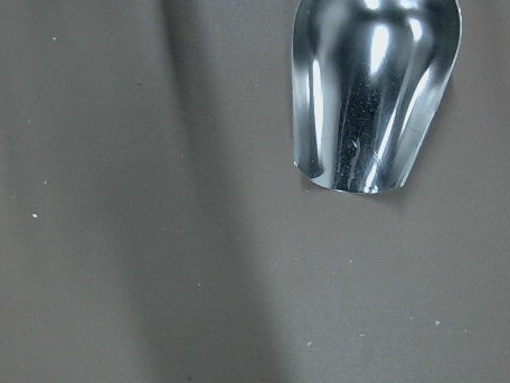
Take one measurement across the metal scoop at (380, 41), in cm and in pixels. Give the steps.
Real size ≈ 10.0 cm
Opposite edges: (294, 25), (457, 57)
Size in pixels = √((457 − 294)² + (57 − 25)²) = 166 px
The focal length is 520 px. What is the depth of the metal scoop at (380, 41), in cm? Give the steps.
Distance from the camera = focal length × real size ÷ size in pixels = 520 × 10.0 ÷ 166 = 31.3 cm
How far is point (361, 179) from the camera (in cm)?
32.8
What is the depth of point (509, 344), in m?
0.34
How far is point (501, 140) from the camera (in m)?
0.34
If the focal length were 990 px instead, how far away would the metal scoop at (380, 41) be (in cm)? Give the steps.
Distance from the camera = focal length × real size ÷ size in pixels = 990 × 10.0 ÷ 166 = 59.6 cm
